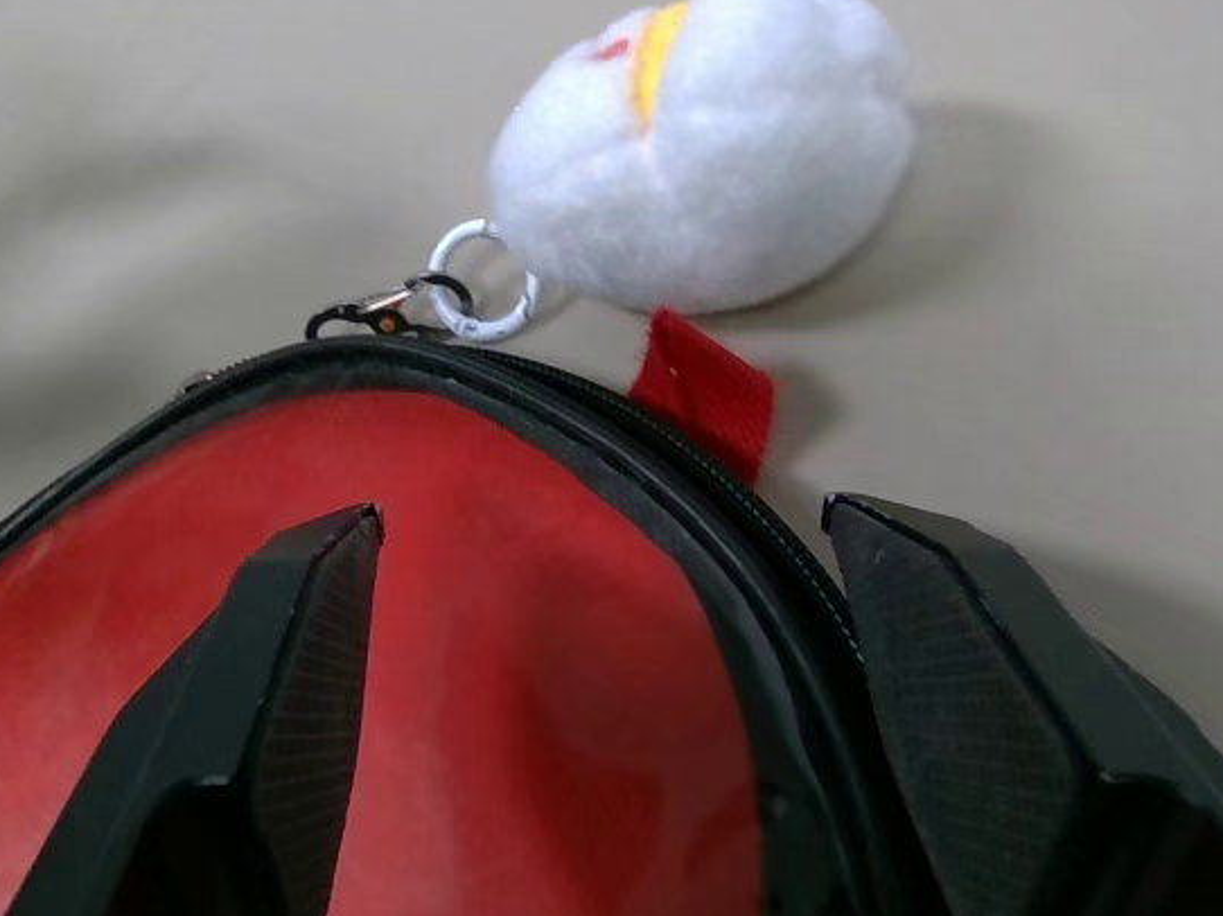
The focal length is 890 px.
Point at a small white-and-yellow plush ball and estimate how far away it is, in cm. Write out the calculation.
Position in the image: (709, 152)
Edges: (513, 250), (900, 56)
Apparent span = √((900 - 513)² + (250 - 56)²) = 433 px
Actual span ≈ 6.7 cm
Distance from the camera = focal length · actual span / apparent span = 890 · 6.7 / 433 = 13.8 cm
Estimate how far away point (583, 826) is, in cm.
9.9
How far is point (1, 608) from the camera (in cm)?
16.7
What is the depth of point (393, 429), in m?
0.146
